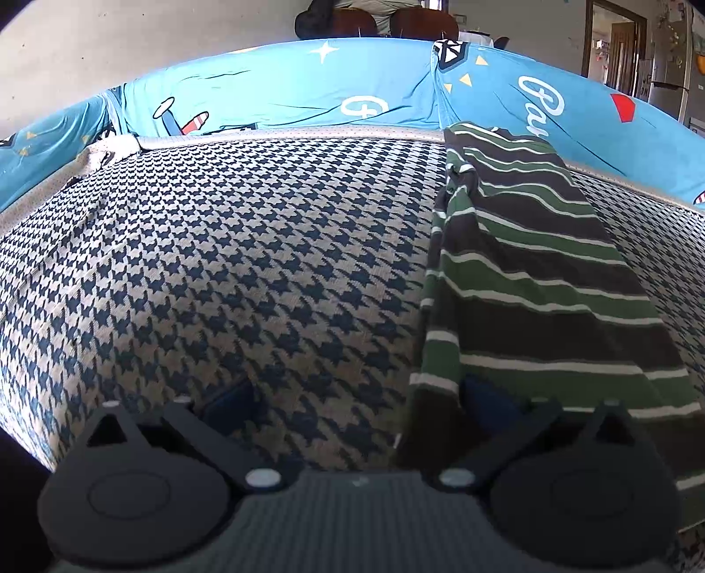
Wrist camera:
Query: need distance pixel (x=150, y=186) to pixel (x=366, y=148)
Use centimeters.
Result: 31.2 cm
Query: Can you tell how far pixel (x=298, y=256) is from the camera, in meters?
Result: 0.244 m
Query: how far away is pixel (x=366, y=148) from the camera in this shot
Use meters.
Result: 0.421 m
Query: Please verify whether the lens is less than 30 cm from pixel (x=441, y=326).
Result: yep
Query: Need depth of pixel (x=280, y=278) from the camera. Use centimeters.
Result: 22.6 cm
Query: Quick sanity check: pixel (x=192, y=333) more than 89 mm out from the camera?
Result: yep
